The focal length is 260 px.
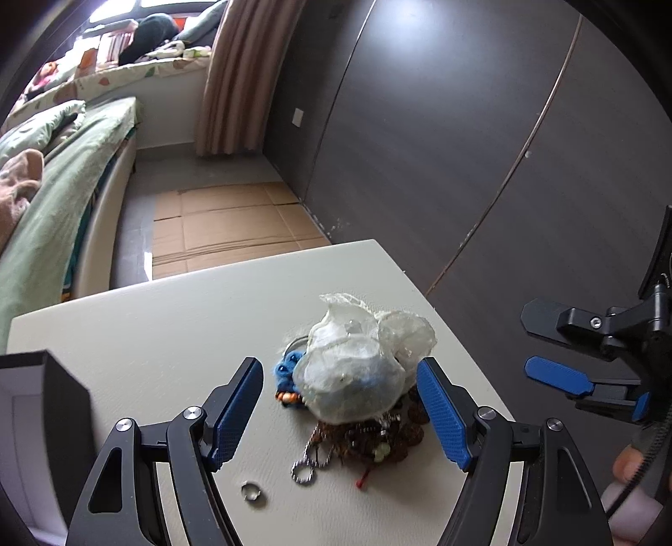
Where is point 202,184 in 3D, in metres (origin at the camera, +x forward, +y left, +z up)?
(1.074, 0.669, 0.532)

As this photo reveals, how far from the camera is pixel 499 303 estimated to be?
0.510 meters

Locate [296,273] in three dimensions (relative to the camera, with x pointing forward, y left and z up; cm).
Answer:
(24.2, 3.9, 1.8)

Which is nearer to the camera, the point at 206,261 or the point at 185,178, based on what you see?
the point at 206,261

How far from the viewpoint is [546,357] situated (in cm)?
41.5

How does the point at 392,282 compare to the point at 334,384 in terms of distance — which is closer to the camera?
the point at 334,384

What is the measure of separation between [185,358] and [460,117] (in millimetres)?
688

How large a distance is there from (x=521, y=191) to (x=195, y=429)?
0.602 meters

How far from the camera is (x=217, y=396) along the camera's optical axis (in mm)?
77

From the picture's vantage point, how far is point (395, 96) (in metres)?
0.592

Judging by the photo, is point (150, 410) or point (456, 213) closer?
point (150, 410)

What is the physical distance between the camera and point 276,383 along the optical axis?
0.551 ft

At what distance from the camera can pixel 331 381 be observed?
0.386 feet

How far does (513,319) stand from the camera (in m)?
0.481

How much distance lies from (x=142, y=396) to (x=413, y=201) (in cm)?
70.4

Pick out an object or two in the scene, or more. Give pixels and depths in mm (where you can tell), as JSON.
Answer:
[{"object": "white table", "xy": [168, 328], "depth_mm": 165}, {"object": "dark wardrobe wall", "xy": [462, 147], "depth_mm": 491}, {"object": "black open box", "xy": [38, 420]}, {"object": "small silver ring", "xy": [251, 492]}]

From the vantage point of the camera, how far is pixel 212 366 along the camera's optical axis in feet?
0.527

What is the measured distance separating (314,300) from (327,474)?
0.468ft
